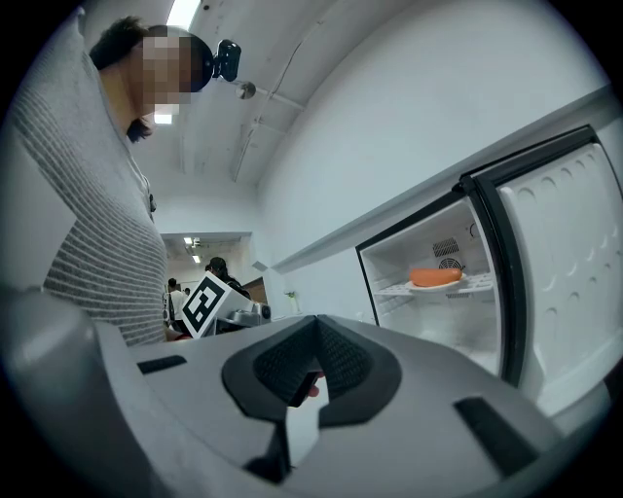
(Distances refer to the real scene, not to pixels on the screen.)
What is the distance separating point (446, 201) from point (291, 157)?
1899 mm

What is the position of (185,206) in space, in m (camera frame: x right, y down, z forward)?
(-2.125, -0.655, 1.950)

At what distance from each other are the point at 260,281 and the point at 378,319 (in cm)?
288.3

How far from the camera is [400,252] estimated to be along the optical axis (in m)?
0.56

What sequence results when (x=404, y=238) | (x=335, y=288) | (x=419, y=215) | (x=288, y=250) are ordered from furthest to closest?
1. (x=288, y=250)
2. (x=335, y=288)
3. (x=404, y=238)
4. (x=419, y=215)

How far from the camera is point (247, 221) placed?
254.2 cm

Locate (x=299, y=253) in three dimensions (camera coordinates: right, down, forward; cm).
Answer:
(-16.8, 9.0, 176.3)

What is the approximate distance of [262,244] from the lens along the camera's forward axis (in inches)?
98.58

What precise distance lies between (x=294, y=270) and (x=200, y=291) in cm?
196.9

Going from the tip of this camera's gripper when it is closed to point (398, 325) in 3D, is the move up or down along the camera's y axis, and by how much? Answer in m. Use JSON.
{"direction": "down", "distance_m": 0.242}

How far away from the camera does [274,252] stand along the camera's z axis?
7.322ft

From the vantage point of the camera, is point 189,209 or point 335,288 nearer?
point 335,288

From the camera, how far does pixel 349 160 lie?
1.03 metres

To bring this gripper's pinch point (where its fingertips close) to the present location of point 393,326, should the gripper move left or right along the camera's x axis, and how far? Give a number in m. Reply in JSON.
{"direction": "right", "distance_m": 0.300}

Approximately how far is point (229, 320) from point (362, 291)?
4.090 feet

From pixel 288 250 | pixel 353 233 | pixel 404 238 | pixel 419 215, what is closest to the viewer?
pixel 419 215

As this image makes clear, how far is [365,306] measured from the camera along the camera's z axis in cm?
118.7

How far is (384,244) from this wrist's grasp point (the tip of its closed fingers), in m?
0.40

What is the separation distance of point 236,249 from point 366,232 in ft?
13.69

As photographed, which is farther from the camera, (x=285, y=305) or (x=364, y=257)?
(x=285, y=305)

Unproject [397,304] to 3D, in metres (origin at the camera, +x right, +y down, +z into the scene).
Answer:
(0.317, 0.222, 0.487)

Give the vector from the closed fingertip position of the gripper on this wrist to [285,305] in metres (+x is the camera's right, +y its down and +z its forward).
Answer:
(-0.433, 0.909, 2.129)

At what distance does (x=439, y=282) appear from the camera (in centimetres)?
25.0

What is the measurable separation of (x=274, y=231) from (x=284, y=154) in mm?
1127

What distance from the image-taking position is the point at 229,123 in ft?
5.09

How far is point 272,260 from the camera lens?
233.0 cm

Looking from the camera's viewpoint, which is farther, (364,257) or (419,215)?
(364,257)
